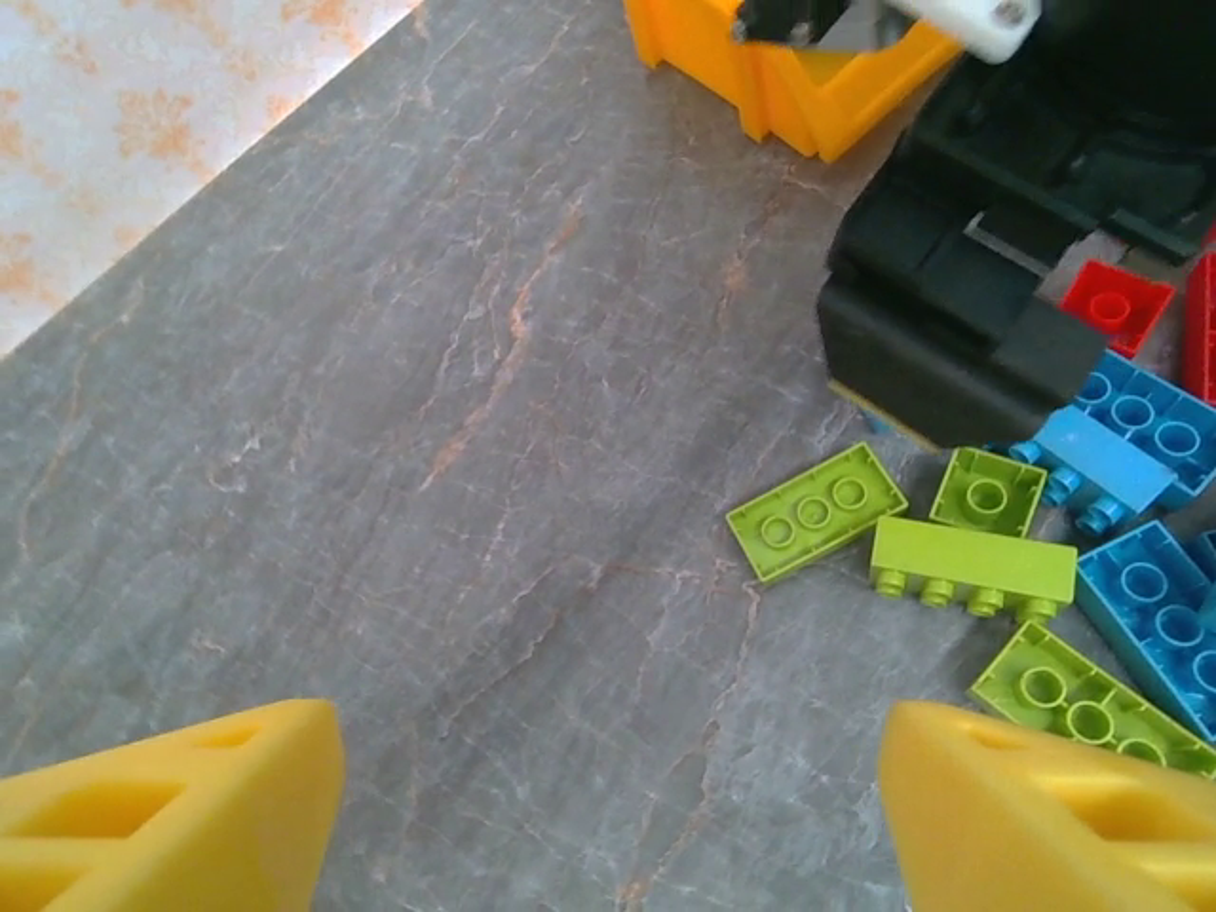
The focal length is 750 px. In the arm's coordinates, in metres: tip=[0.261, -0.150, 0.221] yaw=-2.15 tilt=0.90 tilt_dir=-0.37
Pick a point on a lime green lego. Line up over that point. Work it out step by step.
Lime green lego: at (825, 508)
Going straight down, the gripper lands at: (759, 770)
Error right in the picture ~ 0.036 m
Error up in the picture ~ 0.096 m
Picture right, in the arm's axes = (cos(yaw), sin(yaw)) = (cos(-2.15), sin(-2.15)) = (-0.547, -0.837)
Picture up, in the arm's axes = (-sin(yaw), cos(yaw)) = (0.837, -0.547)
Move = error right * picture right + error up * picture up = 0.036 * (-0.547, -0.837) + 0.096 * (0.837, -0.547) = (0.061, -0.083) m
New position = tip + move = (0.261, -0.150) + (0.061, -0.083) = (0.322, -0.233) m
Length of the move = sqrt(0.061**2 + (-0.083)**2) = 0.103 m
Lined up already (within 0.02 m)? 0.103 >= 0.02, so no
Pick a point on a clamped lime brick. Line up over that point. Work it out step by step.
Clamped lime brick: at (990, 493)
Going straight down, the gripper lands at: (759, 770)
Error right in the picture ~ 0.095 m
Error up in the picture ~ 0.093 m
Picture right, in the arm's axes = (cos(yaw), sin(yaw)) = (cos(-2.15), sin(-2.15)) = (-0.547, -0.837)
Picture up, in the arm's axes = (-sin(yaw), cos(yaw)) = (0.837, -0.547)
Move = error right * picture right + error up * picture up = 0.095 * (-0.547, -0.837) + 0.093 * (0.837, -0.547) = (0.026, -0.130) m
New position = tip + move = (0.261, -0.150) + (0.026, -0.130) = (0.287, -0.280) m
Length of the move = sqrt(0.026**2 + (-0.130)**2) = 0.133 m
Lined up already (within 0.02 m)? 0.133 >= 0.02, so no
